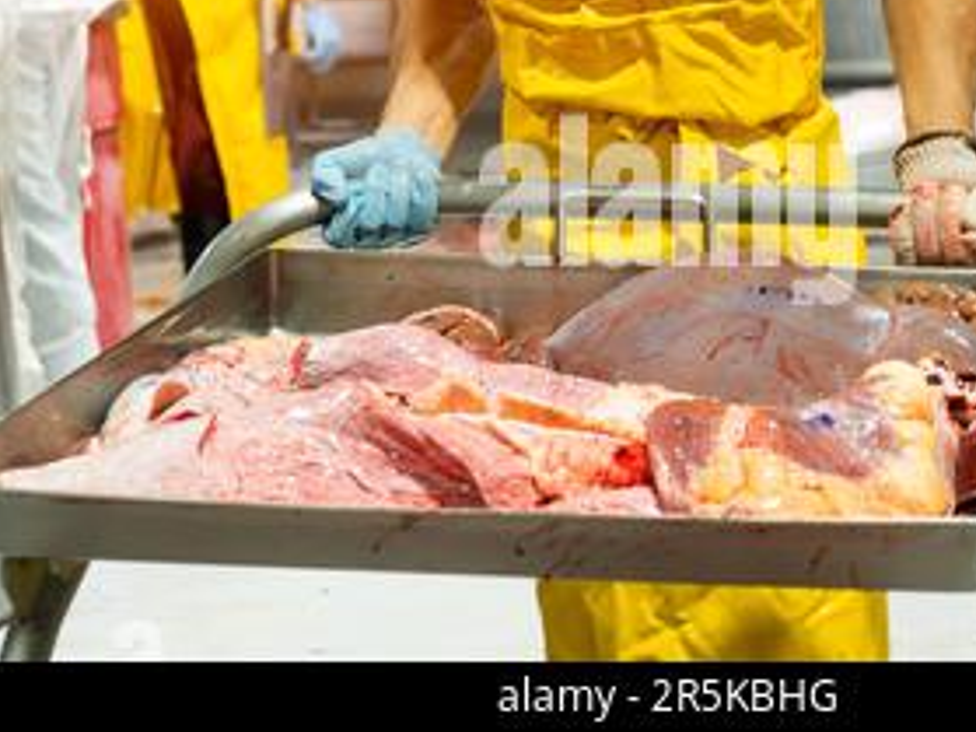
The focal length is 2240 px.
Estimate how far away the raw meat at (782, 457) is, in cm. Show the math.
Edges: (648, 457), (954, 457)
Real size ≈ 22.1 cm
Size in the image = 954 − 648 = 306 px
Distance = focal length × real size ÷ size in the image = 2240 × 22.1 ÷ 306 = 161.8 cm
